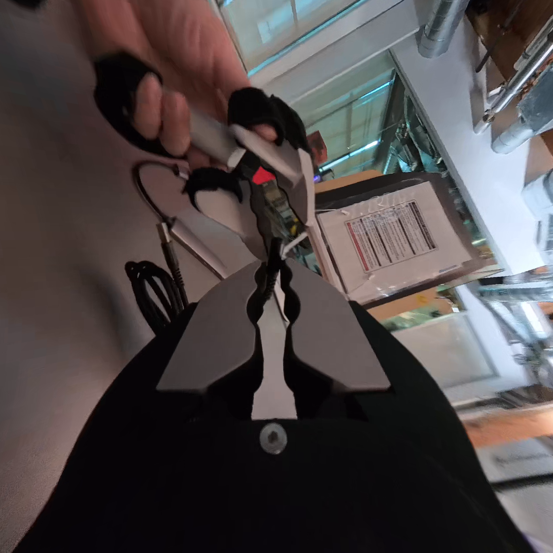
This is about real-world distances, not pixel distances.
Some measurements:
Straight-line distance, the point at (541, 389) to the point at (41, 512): 4.92 m.
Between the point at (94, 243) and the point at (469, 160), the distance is 3.38 m.
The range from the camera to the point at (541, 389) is 3.09 m.
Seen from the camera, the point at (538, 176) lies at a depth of 2.29 m.
